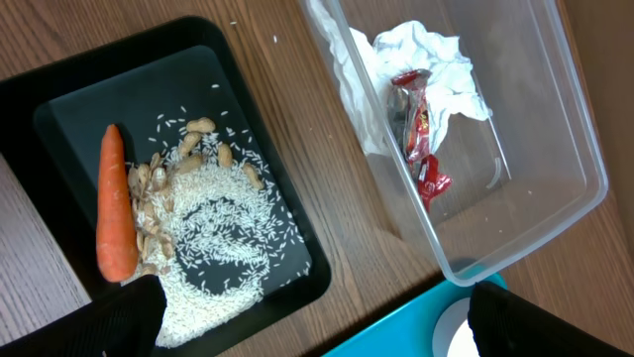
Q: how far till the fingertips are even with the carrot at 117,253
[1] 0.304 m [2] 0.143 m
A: 2
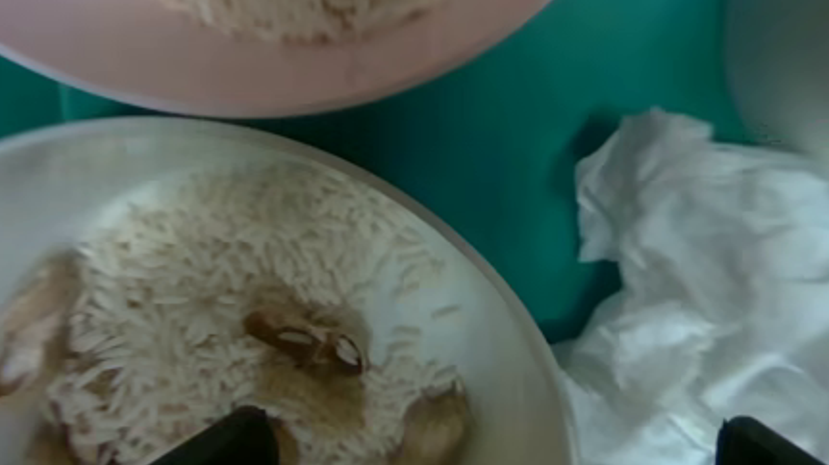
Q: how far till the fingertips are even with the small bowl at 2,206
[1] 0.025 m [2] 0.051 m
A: 1
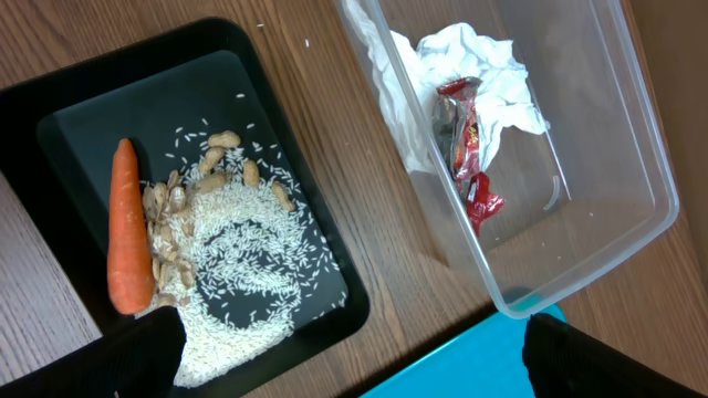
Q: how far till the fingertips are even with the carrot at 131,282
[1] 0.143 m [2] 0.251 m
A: 1
